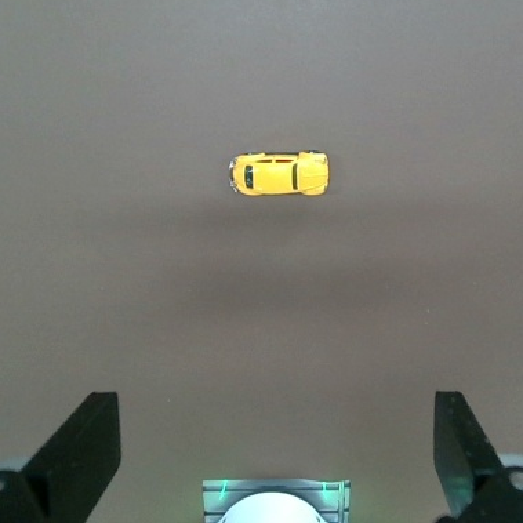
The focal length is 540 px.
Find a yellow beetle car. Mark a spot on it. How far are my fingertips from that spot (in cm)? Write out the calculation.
Where the fingertips would meet: pixel (278, 400), depth ≈ 16.4 cm
Yellow beetle car: pixel (257, 174), depth ≈ 57.8 cm
Ahead = object depth - fingertip depth = 57.8 - 16.4 = 41.4 cm
Right of the fingertips ≈ -4.9 cm
Down from the fingertips ≈ -8.7 cm
Distance = √(ahead² + right² + down²) = √(41.4² + (-4.9)² + (-8.7)²) = 42.6 cm
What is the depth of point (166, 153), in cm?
60.2
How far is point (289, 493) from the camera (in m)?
0.706
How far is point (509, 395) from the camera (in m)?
0.682
